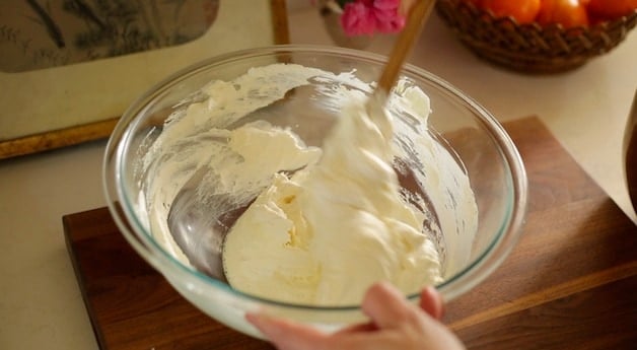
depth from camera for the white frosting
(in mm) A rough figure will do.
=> 722
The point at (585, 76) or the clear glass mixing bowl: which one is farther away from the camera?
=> point at (585, 76)
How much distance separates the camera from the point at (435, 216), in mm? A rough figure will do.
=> 781
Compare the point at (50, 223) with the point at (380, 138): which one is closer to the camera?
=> point at (380, 138)
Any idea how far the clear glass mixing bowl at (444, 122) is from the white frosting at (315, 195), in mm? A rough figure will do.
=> 112
